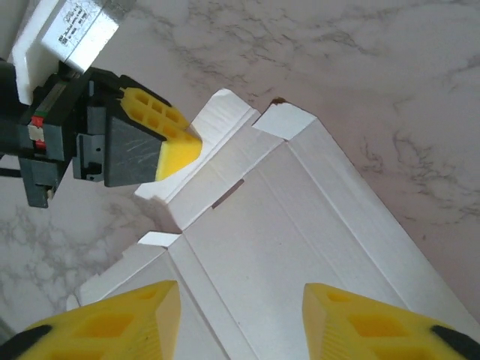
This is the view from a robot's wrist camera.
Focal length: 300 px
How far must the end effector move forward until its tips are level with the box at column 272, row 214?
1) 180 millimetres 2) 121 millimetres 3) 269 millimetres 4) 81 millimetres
2

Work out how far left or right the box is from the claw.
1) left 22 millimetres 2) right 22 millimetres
2

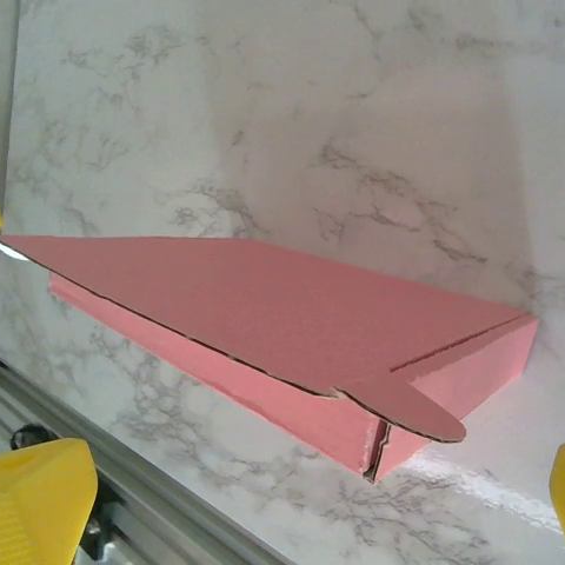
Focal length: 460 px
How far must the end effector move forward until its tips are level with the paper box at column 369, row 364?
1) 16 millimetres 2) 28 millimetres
2

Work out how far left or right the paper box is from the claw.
Right 11 millimetres.

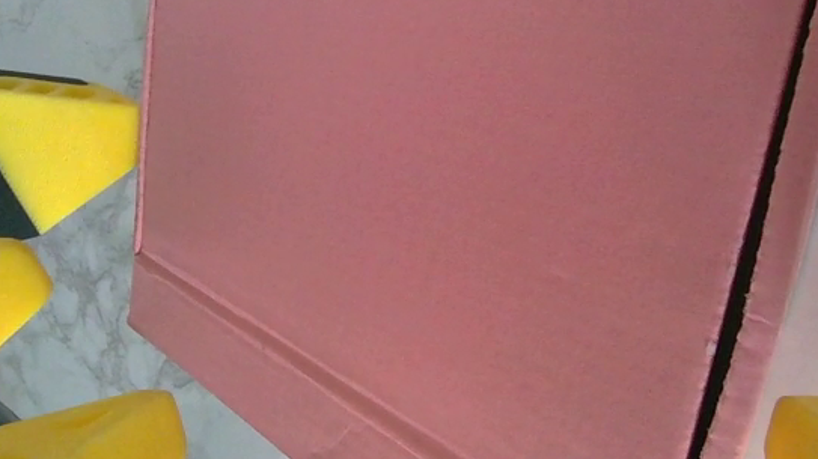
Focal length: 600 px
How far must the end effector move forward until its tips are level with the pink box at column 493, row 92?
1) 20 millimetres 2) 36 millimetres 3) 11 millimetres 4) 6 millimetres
2

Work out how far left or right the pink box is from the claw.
Right 3 millimetres.

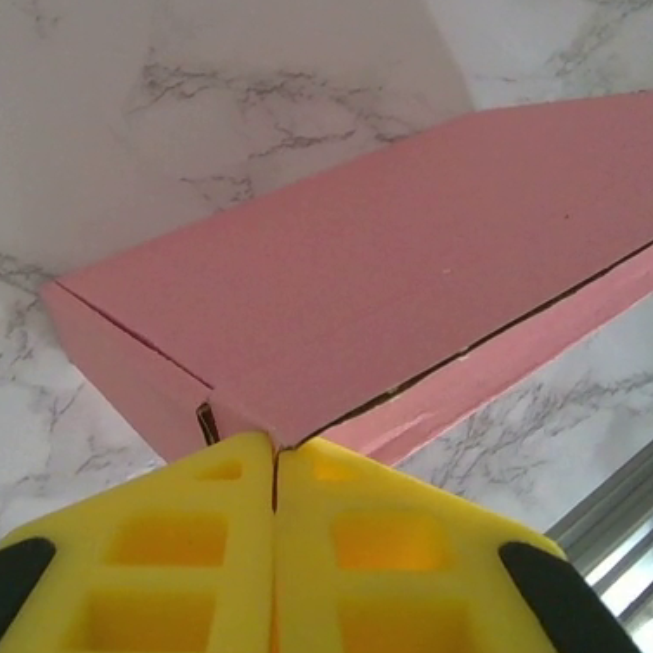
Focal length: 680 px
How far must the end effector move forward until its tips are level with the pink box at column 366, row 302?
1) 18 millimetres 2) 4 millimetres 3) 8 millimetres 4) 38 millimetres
4

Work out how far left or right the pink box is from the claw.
Right 16 millimetres.

